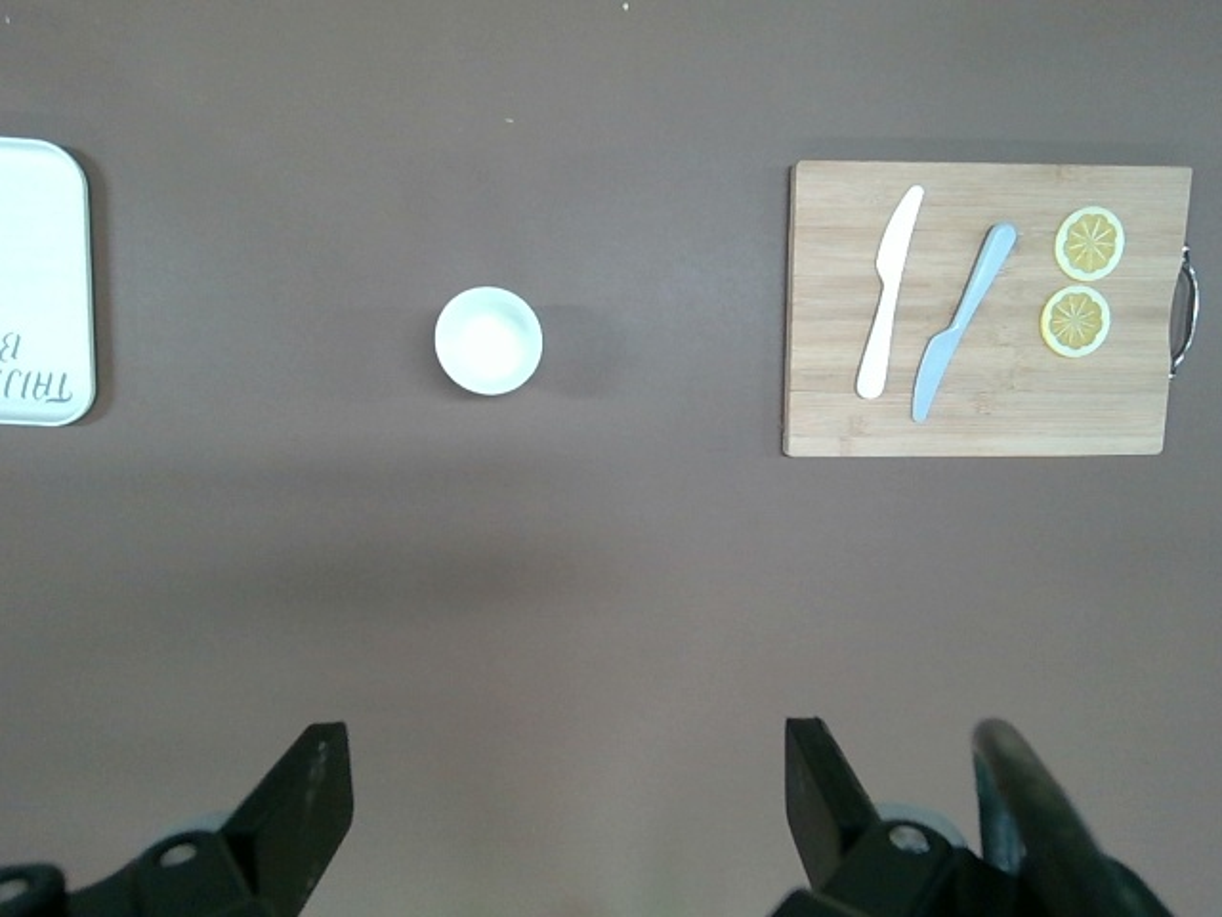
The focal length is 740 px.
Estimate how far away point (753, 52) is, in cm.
58.3
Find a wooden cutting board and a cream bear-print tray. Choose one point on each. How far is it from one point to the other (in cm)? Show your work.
Wooden cutting board: pixel (831, 325), depth ≈ 60.2 cm
Cream bear-print tray: pixel (39, 251), depth ≈ 57.9 cm
Difference across the image ≈ 63.4 cm
Depth difference = 60.2 - 57.9 = 2.3 cm
Straight-line distance = √(difference across the image² + depth difference²) = √(63.4² + 2.3²) = 63.4 cm
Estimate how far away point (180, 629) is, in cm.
62.6
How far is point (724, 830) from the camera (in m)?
0.670
